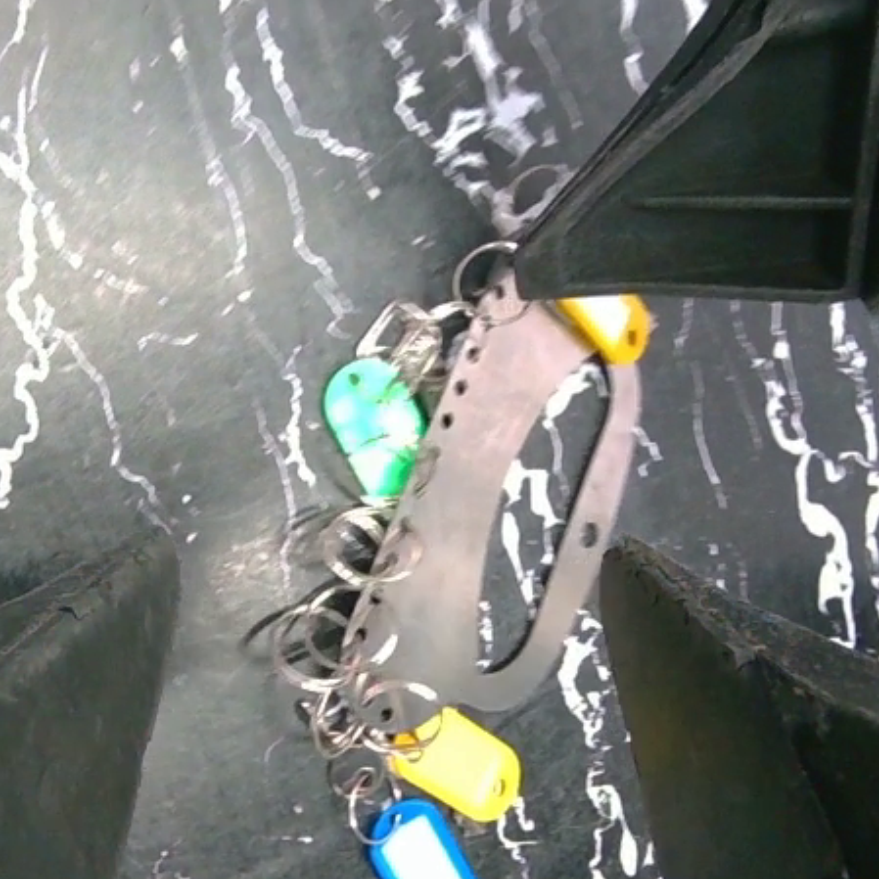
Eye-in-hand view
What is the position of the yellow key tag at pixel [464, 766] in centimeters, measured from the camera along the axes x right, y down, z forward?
(1.8, 9.0, 23.7)
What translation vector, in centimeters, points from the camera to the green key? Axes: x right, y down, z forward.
(-0.8, -1.0, 22.5)
